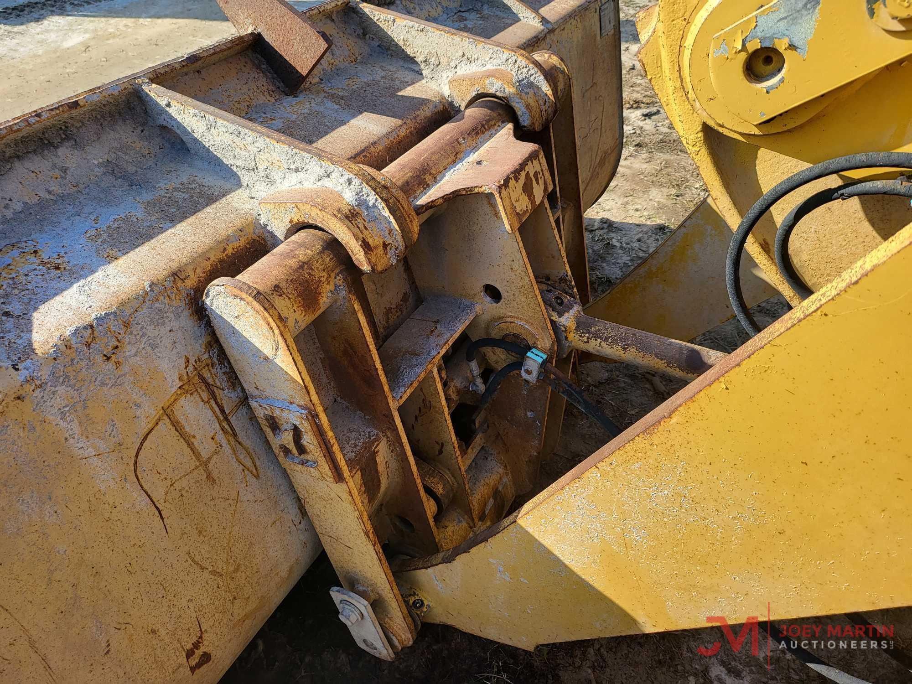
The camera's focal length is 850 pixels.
Looking at this photo, what's the depth of the steel bracket at (362, 623)? (Unit: feet)
=> 5.9
How far back from the lens is the spot at pixel (441, 443)? (Unit: feet)
=> 6.1
At what distance from the camera does the spot at pixel (21, 372) appear? (Unit: feet)
=> 4.1
Am I right that the spot at pixel (503, 489) is closer to the camera than the spot at pixel (479, 279), or not?
=> no
Compute the norm of the vector from the steel bracket at (362, 623) to the spot at pixel (21, 372). (Unit: feet)
=> 2.9
For the log: distance between the spot at pixel (503, 489) and the spot at pixel (441, 443)? (Unit: feet)
=> 1.1
